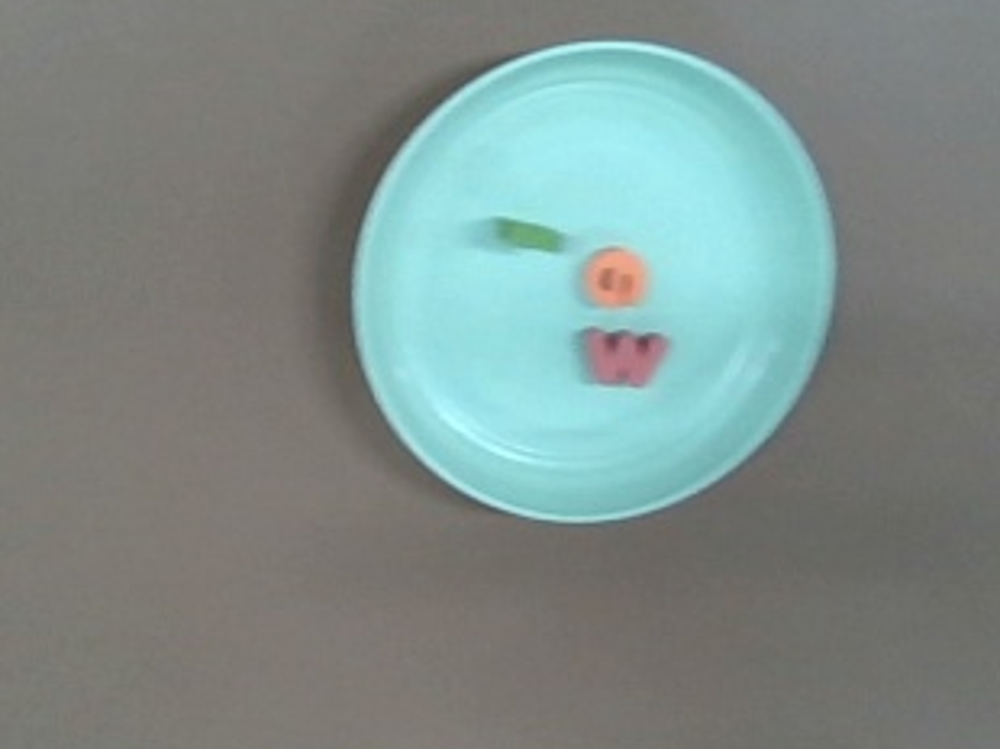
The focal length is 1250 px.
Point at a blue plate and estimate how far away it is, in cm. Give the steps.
Location: (640, 146)
Endpoints: (356, 282), (833, 282)
Size in the image = 833 − 356 = 477 px
Actual size ≈ 19.9 cm
Depth = focal length × actual size / size in the image = 1250 × 19.9 / 477 = 52.1 cm
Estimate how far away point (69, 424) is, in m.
0.524
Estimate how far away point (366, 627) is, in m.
0.573
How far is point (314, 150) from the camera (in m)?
0.501
